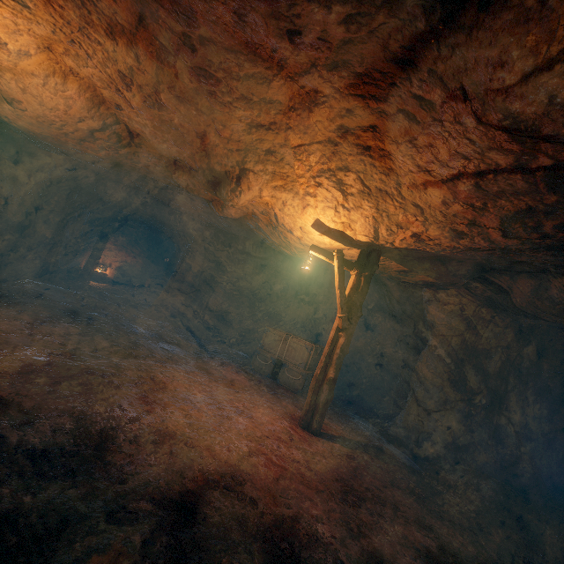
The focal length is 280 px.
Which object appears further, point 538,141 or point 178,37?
point 178,37

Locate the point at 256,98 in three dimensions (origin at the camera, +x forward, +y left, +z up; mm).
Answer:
(4500, 401, 2932)

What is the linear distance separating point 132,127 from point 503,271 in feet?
31.4

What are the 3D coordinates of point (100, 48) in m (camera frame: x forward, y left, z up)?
(4.57, 2.94, 3.78)

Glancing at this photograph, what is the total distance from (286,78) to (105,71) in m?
3.54

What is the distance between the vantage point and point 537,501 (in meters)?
7.74

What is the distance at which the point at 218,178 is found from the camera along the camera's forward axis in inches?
281

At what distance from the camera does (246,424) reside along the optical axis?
224 inches

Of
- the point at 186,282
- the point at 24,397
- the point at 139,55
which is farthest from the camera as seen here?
the point at 186,282

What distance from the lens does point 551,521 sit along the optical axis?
608 cm

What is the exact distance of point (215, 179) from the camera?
7223mm

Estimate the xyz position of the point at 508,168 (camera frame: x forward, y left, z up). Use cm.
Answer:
(298, -239, 120)

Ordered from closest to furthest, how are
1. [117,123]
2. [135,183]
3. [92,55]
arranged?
[92,55] → [117,123] → [135,183]

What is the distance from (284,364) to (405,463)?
458cm

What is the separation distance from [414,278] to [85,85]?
30.8 ft

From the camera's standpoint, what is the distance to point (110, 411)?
4.28m

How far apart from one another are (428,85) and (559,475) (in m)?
14.6

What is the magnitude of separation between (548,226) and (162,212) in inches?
537

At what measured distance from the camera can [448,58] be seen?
8.33ft

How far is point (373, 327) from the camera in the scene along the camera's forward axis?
484 inches

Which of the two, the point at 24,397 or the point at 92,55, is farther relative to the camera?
the point at 92,55

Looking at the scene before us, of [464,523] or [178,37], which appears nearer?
[178,37]

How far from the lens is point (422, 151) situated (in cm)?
372
